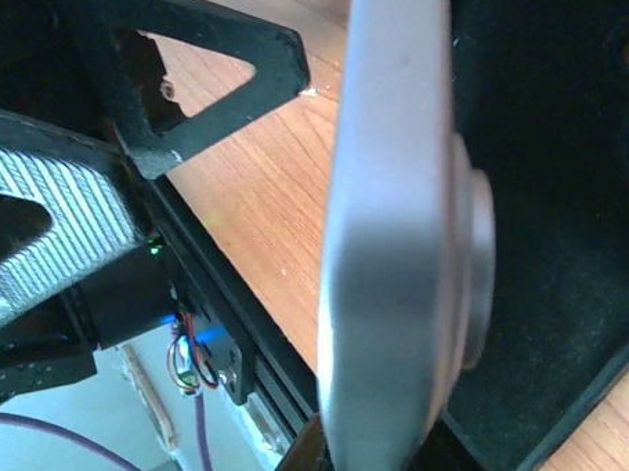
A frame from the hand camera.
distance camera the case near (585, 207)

10.5 cm

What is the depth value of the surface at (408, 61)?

5.6 cm

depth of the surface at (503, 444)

14.9 cm

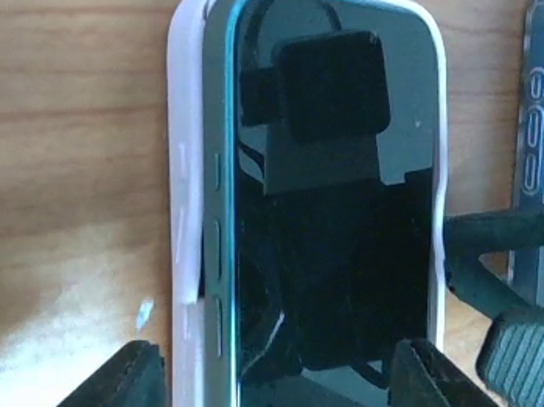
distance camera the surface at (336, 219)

13.5 cm

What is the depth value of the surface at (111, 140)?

11.2 cm

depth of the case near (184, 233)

11.9 cm

